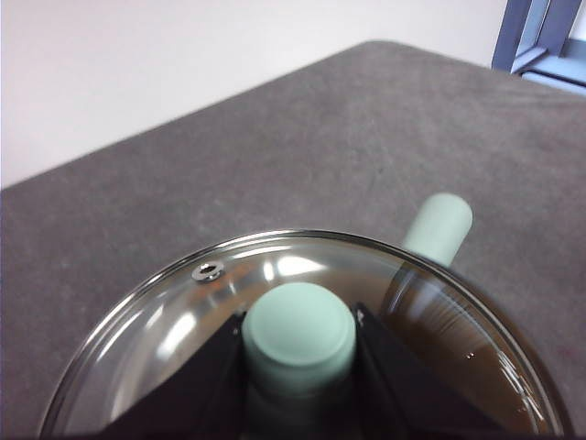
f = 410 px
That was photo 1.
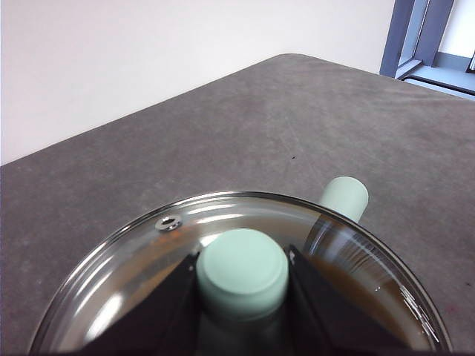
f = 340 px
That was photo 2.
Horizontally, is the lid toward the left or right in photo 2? Left.
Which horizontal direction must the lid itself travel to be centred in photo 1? Right.
